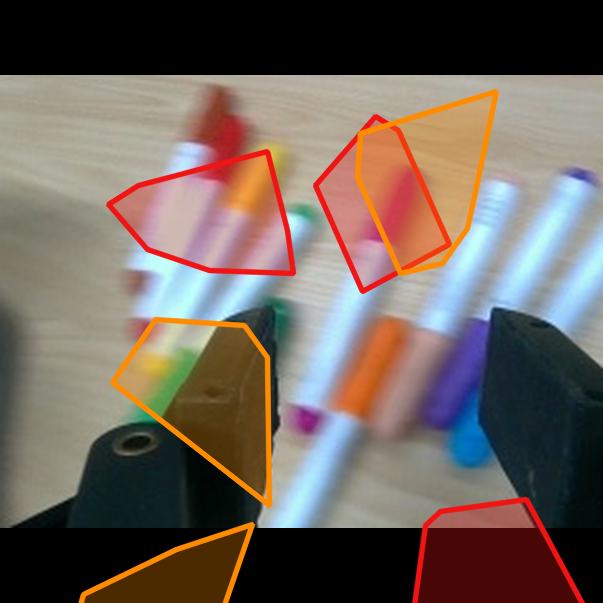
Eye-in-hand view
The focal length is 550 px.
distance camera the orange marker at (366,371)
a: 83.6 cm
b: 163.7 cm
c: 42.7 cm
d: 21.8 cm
d
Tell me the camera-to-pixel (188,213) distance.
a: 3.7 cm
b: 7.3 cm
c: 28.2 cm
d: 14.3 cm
c
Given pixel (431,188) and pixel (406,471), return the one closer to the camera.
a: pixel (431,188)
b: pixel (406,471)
b
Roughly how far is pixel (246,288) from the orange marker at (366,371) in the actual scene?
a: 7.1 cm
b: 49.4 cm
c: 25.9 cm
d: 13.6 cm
a
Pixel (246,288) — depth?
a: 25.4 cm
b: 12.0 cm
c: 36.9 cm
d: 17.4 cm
a
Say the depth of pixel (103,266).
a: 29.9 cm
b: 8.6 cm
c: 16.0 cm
a
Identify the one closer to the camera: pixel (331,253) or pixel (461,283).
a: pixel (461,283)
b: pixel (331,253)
a
